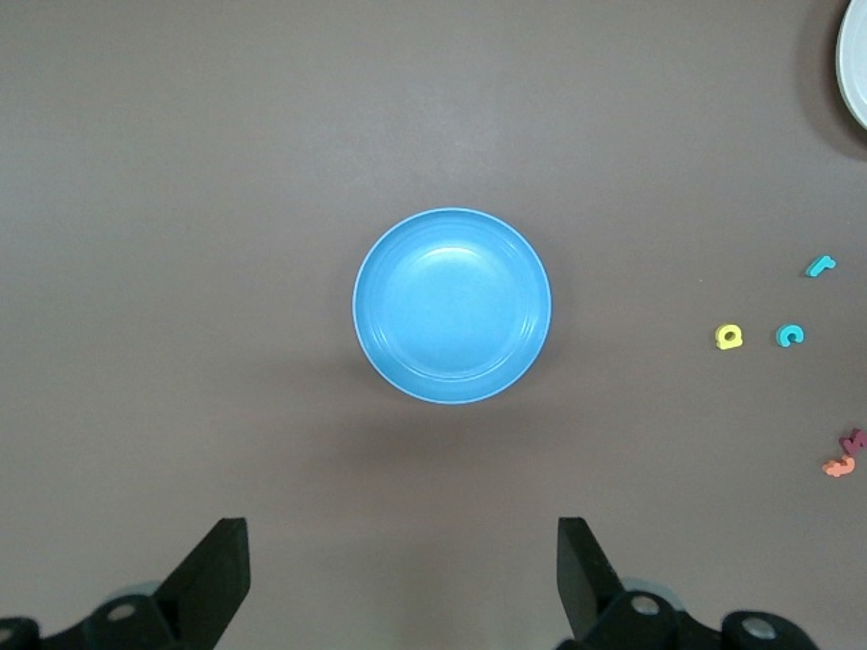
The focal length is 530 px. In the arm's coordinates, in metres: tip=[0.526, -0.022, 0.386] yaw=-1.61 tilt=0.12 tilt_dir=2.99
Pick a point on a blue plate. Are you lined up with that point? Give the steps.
Blue plate: pixel (453, 291)
Where the gripper would land: (432, 314)
Offset right in the image ≈ 0.022 m
Offset up in the image ≈ 0.022 m
Image right, in the arm's axes = (cos(yaw), sin(yaw)) = (cos(-1.61), sin(-1.61)) = (-0.039, -0.999)
Image up, in the arm's axes = (-sin(yaw), cos(yaw)) = (0.999, -0.039)
Move = offset right · image right + offset up · image up = 0.022 · (-0.039, -0.999) + 0.022 · (0.999, -0.039) = (0.021, -0.023) m
Target = tip + move = (0.526, -0.022) + (0.021, -0.023) = (0.547, -0.045) m
Distance to move = √(0.021² + (-0.023)²) = 0.031 m
Lined up (within 0.02 m)? 0.031 ≥ 0.02, so no
